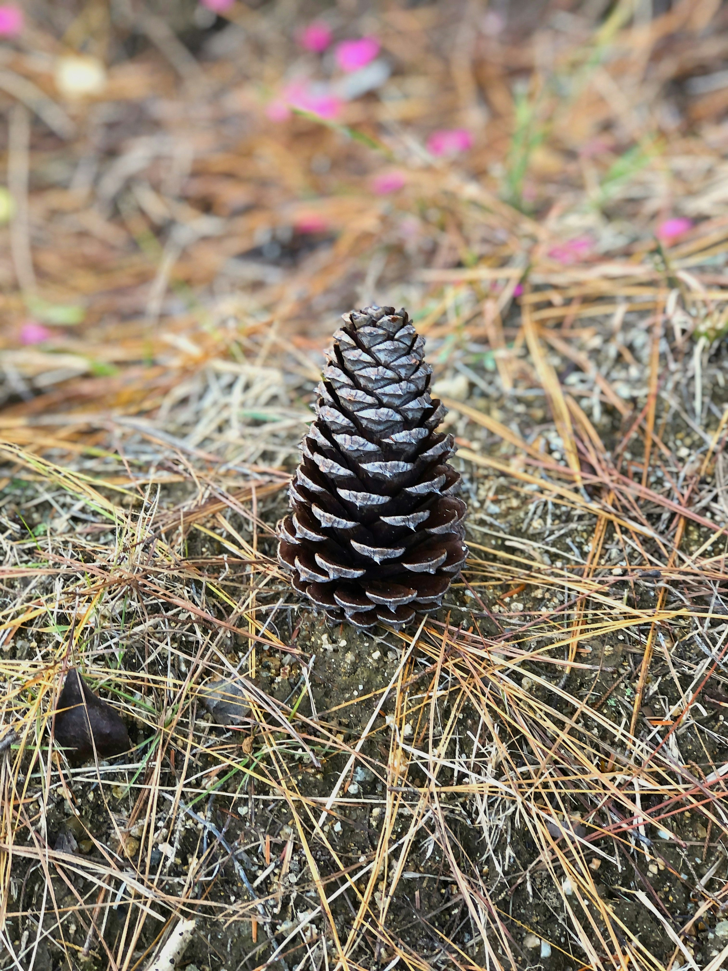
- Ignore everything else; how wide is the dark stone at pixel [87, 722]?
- around 2.5cm
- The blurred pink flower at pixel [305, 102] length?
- around 4.4cm
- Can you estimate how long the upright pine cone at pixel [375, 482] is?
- around 9.6cm
